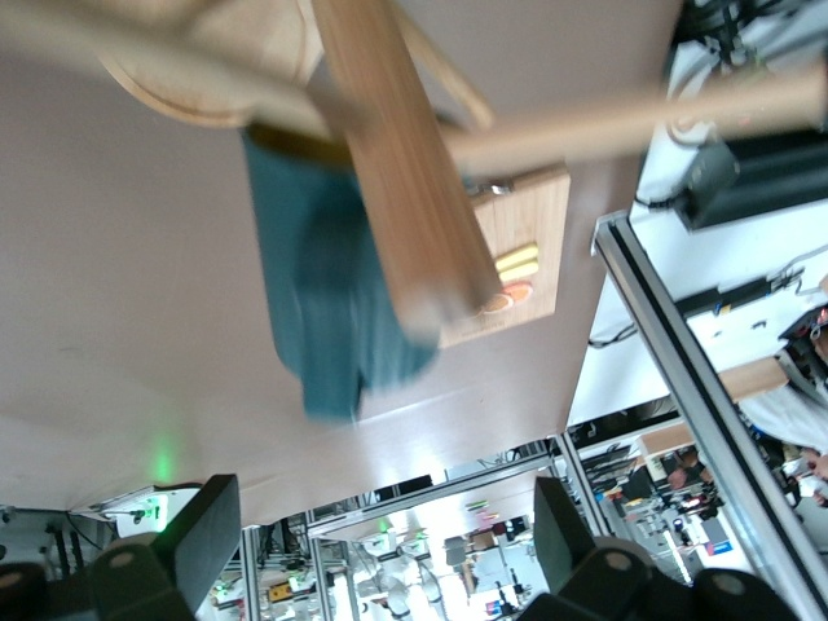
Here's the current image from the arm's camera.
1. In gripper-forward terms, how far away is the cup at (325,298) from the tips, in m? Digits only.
0.01
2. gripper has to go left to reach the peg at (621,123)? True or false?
False
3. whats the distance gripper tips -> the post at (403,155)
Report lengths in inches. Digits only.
4
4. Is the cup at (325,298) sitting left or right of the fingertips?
left
